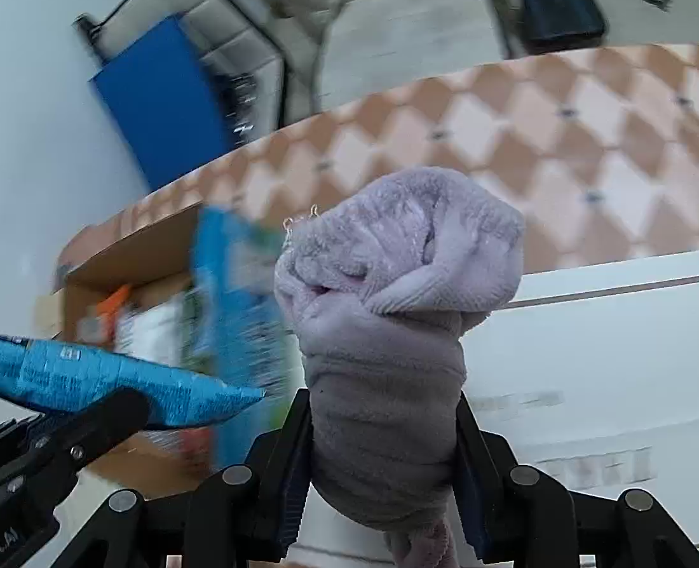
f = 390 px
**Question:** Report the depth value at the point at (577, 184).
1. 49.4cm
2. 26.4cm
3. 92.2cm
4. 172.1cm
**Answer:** 2

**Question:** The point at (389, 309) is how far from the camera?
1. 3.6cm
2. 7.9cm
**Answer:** 2

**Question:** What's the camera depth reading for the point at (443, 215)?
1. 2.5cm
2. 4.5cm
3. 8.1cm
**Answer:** 3

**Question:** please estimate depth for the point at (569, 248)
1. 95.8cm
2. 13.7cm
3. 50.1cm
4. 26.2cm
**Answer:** 4

